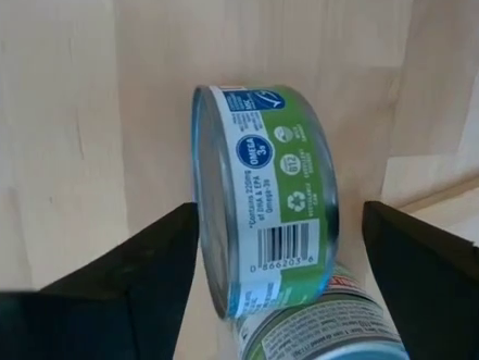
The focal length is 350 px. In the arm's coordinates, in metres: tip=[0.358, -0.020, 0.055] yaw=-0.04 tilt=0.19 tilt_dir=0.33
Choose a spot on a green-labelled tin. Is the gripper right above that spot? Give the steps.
Green-labelled tin: pixel (264, 182)
Going straight down, the gripper lands at: (277, 224)
Offset right in the picture ≈ -0.008 m
Offset up in the picture ≈ 0.018 m
Picture right, in the arm's axes = (cos(yaw), sin(yaw)) = (cos(-0.04), sin(-0.04)) = (0.999, -0.040)
Picture up, in the arm's axes = (-sin(yaw), cos(yaw)) = (0.040, 0.999)
Move = offset right × picture right + offset up × picture up = -0.008 × (0.999, -0.040) + 0.018 × (0.040, 0.999) = (-0.007, 0.018) m
Goal = tip + move = (0.358, -0.020) + (-0.007, 0.018) = (0.351, -0.002) m
Length of the move = √((-0.007)² + 0.018²) = 0.019 m
Lined up (within 0.02 m)? 0.019 < 0.02, so yes
